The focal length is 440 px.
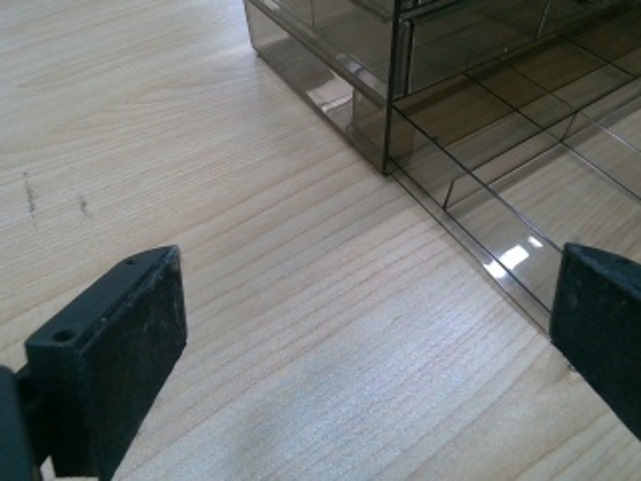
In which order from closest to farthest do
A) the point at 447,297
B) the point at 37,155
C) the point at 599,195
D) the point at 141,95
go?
the point at 447,297, the point at 599,195, the point at 37,155, the point at 141,95

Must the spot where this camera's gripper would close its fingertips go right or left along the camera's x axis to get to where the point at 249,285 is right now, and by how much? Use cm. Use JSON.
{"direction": "left", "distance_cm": 3.7}

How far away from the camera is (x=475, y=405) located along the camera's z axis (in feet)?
0.45

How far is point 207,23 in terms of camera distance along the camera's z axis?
0.29 metres

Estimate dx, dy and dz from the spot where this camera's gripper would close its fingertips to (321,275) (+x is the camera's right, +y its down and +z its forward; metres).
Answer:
(-0.009, 0.006, 0.054)

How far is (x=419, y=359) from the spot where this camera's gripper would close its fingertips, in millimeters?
51

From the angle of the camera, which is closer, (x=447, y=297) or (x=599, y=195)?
(x=447, y=297)

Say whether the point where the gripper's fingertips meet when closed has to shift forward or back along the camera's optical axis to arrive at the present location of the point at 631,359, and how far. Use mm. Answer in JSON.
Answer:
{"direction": "back", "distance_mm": 47}

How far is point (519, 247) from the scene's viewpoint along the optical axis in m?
0.17

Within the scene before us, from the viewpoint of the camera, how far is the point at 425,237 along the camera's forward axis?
0.576ft

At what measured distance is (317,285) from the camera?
165mm

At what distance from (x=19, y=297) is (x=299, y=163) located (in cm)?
12.7

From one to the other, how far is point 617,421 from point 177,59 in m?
0.28

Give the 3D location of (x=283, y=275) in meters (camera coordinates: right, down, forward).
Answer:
(-0.014, 0.014, 0.168)

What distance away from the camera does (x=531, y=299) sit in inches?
6.17

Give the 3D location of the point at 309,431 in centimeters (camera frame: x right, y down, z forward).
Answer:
(-0.3, 5.9, 13.4)

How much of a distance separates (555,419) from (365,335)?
0.06m

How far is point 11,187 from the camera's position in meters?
0.20

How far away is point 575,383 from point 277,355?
3.84 inches

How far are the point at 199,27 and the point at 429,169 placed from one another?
0.19m

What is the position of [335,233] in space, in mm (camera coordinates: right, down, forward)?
(6, -3, 179)

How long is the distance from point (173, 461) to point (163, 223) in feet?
0.31

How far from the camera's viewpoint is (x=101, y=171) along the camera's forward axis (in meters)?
0.21

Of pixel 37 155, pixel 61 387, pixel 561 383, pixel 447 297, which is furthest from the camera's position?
pixel 37 155

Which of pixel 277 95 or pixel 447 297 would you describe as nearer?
pixel 447 297

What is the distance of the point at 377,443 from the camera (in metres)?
0.13
